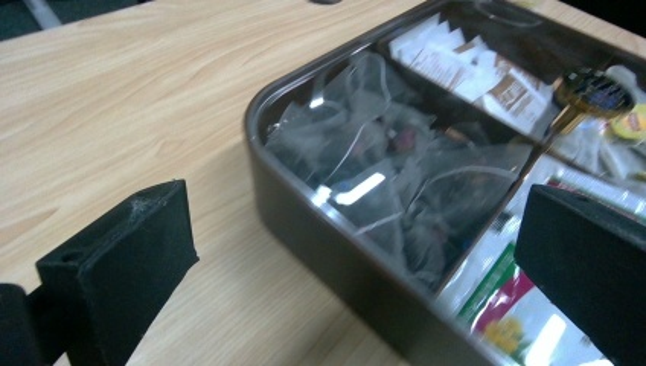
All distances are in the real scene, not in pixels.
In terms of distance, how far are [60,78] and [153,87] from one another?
0.07 m

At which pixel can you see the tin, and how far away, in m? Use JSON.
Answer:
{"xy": [358, 186], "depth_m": 0.161}

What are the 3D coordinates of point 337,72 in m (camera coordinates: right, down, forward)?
(0.009, -0.068, 0.202)

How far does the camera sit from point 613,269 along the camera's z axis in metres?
0.06

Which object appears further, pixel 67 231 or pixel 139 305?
pixel 67 231

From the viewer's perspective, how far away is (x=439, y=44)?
268 millimetres

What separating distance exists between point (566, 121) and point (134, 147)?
27.6cm

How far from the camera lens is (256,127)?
162mm

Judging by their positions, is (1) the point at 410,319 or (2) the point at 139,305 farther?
(1) the point at 410,319

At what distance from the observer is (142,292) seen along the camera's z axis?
0.07 m

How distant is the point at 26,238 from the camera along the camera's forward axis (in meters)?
0.18

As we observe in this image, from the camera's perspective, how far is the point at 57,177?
207 mm

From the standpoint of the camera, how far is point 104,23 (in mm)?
310

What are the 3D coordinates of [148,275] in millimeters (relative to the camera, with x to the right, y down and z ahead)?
(-37, 20, 70)

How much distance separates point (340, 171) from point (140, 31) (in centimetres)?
26.7

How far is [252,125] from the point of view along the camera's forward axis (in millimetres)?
161

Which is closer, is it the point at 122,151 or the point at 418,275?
the point at 418,275

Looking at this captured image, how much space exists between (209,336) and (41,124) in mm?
197
